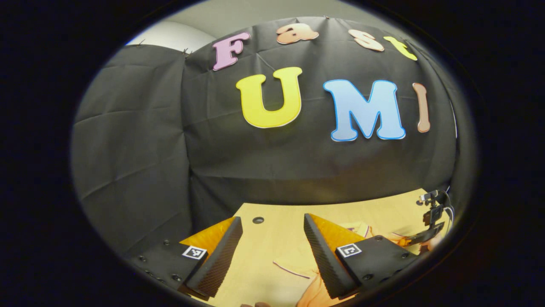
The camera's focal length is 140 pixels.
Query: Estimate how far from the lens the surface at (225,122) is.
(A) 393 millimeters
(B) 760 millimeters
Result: (B)
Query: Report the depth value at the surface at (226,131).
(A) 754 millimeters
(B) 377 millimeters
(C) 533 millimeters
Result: (A)
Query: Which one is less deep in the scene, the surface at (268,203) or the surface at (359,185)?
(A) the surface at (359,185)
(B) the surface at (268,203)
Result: (A)
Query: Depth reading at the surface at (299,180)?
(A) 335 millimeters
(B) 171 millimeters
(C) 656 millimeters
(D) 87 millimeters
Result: (C)
